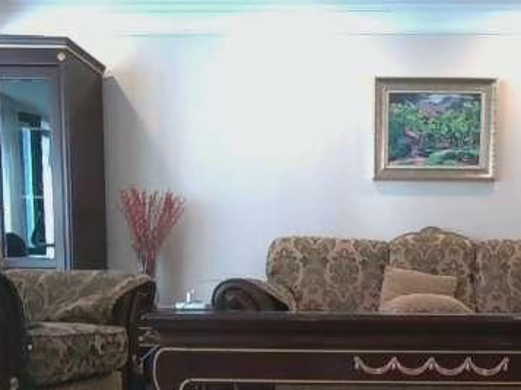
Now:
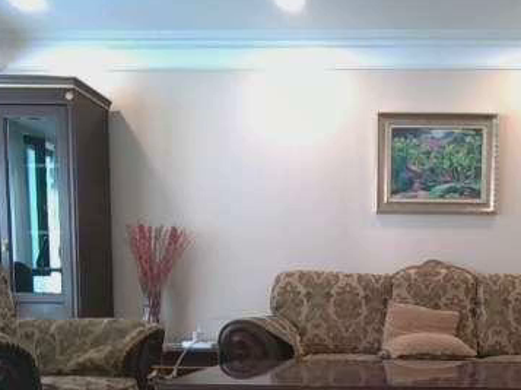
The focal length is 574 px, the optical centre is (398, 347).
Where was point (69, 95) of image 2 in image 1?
[61, 56]
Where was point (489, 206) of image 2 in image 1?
[488, 172]
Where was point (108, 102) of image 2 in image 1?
[102, 67]
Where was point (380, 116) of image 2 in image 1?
[377, 81]
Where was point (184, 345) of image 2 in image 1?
[177, 306]
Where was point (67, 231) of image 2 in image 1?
[60, 194]
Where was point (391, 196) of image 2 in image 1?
[389, 162]
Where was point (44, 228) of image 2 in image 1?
[38, 195]
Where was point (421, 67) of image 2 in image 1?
[418, 32]
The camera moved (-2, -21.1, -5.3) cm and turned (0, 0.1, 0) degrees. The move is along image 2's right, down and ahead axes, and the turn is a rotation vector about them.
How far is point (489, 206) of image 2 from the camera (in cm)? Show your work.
Match in image 1: (488, 172)
Lens distortion: small
Without the rotation = (488, 172) rotated by (0, -0.1, 0) degrees = (487, 172)
Parallax in y = 172 - 206 = -34 px
Pixels from centre = 172 - 347 = -175 px
Depth = (focal length × move down - pixels from centre × move ahead) / parallax = (574 × (-21.1) - (-175) × (-5.3)) / (-34) = (-12111.4 - 927.5) / (-34) = -13038.9 / (-34) = 383.5 cm
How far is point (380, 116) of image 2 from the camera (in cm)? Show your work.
Match in image 1: (377, 81)
Lens distortion: small
Without the rotation = (377, 81) rotated by (0, -0.1, 0) degrees = (376, 81)
Parallax in y = 81 - 116 = -35 px
Pixels from centre = 81 - 347 = -266 px
Depth = (focal length × move down - pixels from centre × move ahead) / parallax = (574 × (-21.1) - (-266) × (-5.3)) / (-35) = (-12111.4 - 1409.8) / (-35) = -13521.2 / (-35) = 386.3 cm
